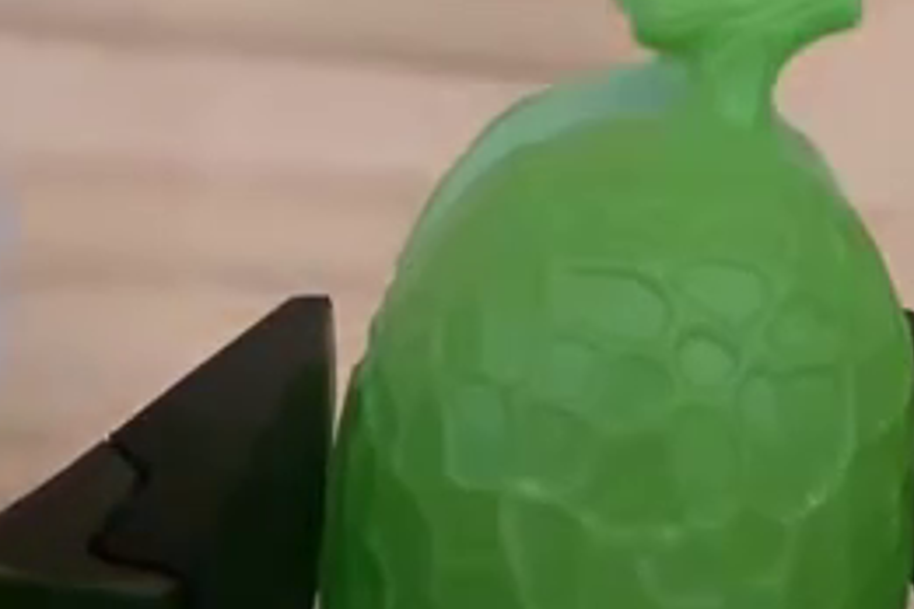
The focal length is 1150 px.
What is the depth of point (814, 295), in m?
0.085
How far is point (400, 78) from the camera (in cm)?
23.8
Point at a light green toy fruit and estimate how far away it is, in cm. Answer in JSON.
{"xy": [628, 365], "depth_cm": 8.0}
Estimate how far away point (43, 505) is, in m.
0.067
